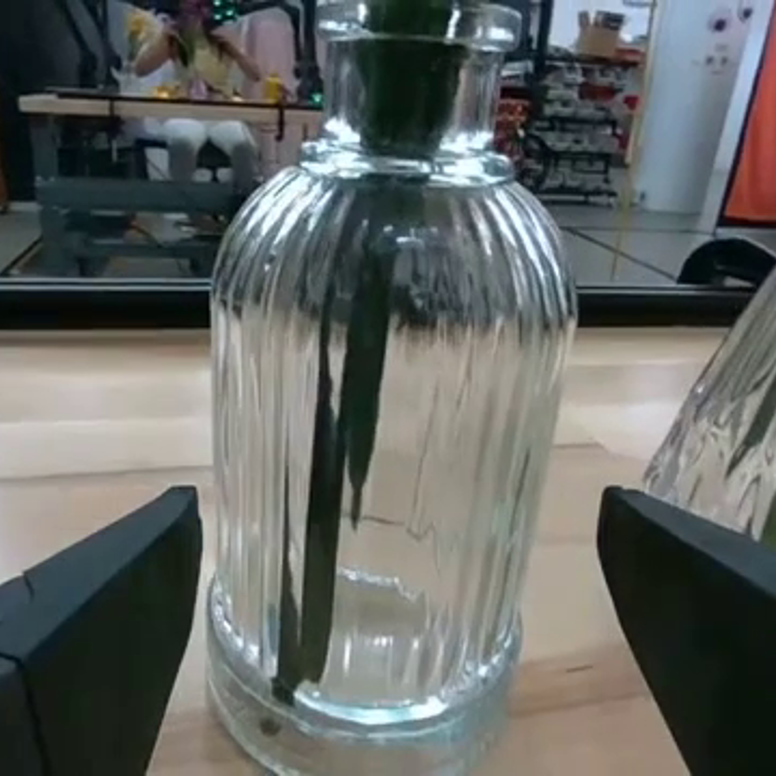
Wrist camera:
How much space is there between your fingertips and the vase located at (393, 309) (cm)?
That's about 3.4 cm.
